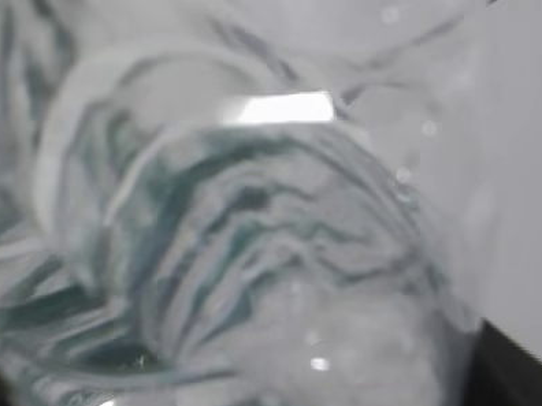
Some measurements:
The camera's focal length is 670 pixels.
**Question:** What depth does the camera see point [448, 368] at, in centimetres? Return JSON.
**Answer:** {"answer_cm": 9.3}

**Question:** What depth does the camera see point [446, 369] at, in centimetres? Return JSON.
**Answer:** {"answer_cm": 9.3}

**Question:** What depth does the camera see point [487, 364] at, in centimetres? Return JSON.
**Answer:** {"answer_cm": 8.8}

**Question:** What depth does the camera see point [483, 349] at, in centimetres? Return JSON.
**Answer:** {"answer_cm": 9.2}

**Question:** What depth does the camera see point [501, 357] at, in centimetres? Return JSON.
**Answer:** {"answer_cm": 9.0}

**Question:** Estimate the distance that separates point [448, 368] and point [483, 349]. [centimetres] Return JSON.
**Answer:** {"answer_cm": 0.5}

